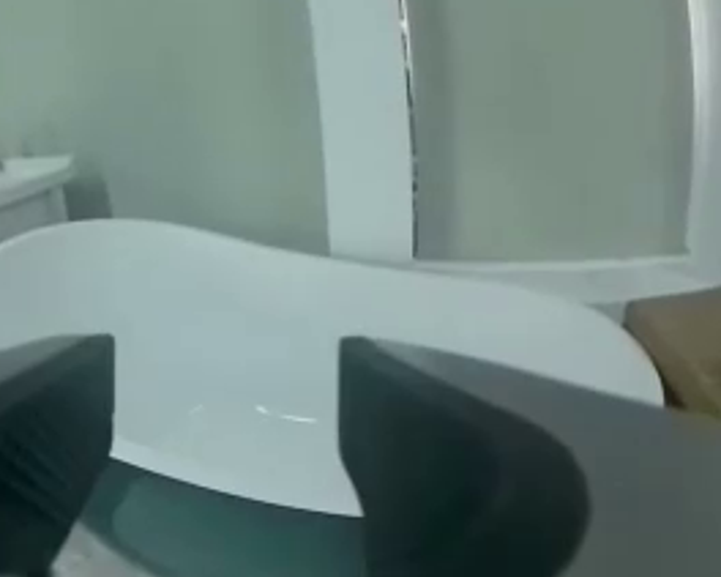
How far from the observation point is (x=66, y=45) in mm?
982

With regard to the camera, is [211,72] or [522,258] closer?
[211,72]

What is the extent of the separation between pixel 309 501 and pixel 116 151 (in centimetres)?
121.2

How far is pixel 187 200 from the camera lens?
1.214m

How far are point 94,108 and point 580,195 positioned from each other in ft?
5.027

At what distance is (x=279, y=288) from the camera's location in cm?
105.6

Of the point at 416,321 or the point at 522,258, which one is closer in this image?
the point at 416,321

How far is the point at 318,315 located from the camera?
1.058m

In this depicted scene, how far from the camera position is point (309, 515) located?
0.485m

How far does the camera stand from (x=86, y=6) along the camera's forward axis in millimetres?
915

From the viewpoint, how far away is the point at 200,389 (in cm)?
103.6

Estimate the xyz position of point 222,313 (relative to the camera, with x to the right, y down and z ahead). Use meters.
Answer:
(-0.345, 0.075, 1.056)

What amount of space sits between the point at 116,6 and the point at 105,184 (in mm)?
633

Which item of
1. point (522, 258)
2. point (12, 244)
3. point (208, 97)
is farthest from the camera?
point (522, 258)

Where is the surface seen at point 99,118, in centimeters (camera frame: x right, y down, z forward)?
(-86.0, -53.0, 110.6)

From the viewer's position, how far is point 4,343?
2.082 ft

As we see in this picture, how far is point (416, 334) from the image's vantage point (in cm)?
102.3

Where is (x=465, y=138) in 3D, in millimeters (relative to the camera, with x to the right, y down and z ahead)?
(294, -378, 1086)

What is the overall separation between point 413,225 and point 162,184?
78.9 cm

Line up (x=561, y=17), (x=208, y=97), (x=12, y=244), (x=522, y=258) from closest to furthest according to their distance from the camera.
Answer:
1. (x=12, y=244)
2. (x=561, y=17)
3. (x=208, y=97)
4. (x=522, y=258)

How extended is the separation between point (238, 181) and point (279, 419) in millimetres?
665

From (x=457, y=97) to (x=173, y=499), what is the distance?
1.048 meters

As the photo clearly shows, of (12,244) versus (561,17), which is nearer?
(12,244)
